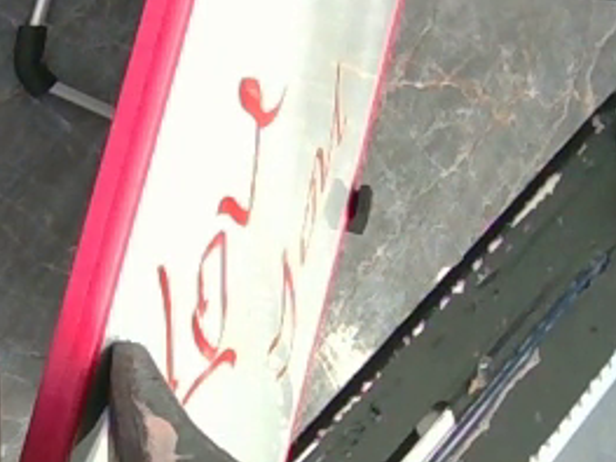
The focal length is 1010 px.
### Along the viewing direction, how far away is the point at <603, 153>? Report lengths in centimeters.
60.3cm.

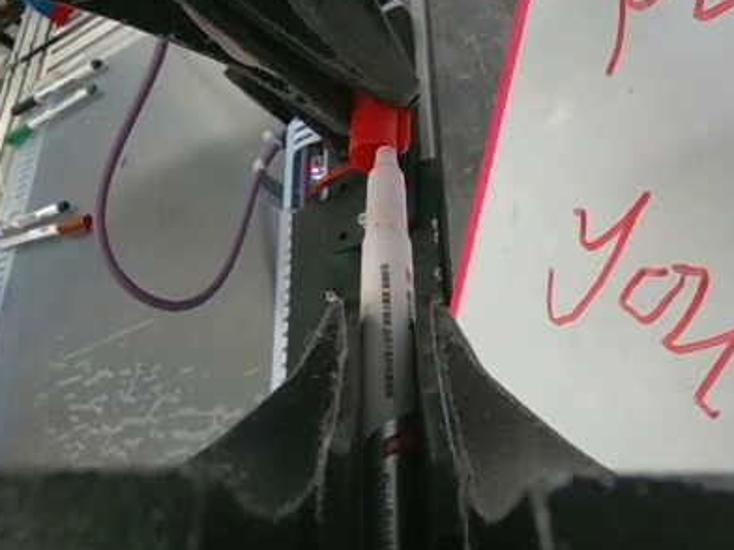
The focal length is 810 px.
### Along the viewing direction, how far away is the point at <296, 421>? Report lengths in centimeters.
8.8cm.

